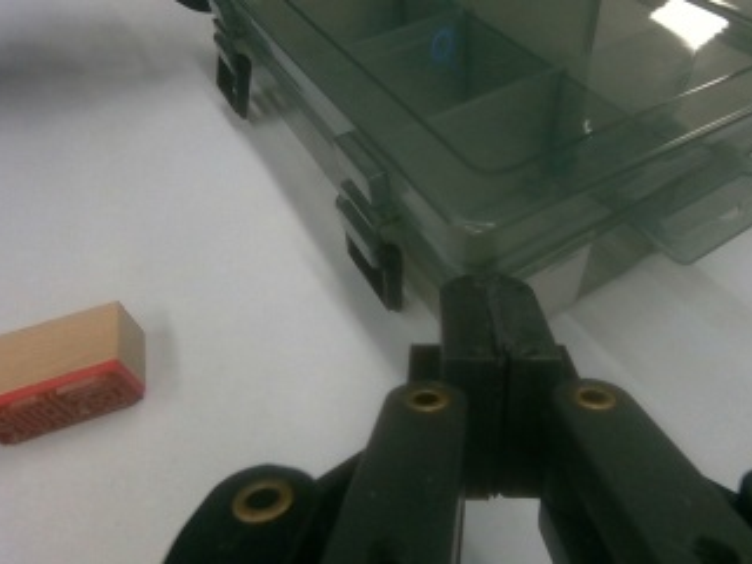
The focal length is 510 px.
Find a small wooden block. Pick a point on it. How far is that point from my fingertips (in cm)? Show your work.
Where the fingertips would meet: at (477, 312), depth ≈ 11.2 cm
Small wooden block: at (55, 370), depth ≈ 12.5 cm
Ahead = object depth − fingertip depth = 12.5 − 11.2 = 1.3 cm
Right of the fingertips ≈ -10.3 cm
Down from the fingertips ≈ 1.5 cm
Distance = √(ahead² + right² + down²) = √(1.3² + (-10.3)² + 1.5²) = 10.5 cm
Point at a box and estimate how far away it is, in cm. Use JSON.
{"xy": [511, 99], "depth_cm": 13.9}
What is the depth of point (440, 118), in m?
0.133
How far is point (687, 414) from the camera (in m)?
0.128
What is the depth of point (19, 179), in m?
0.198
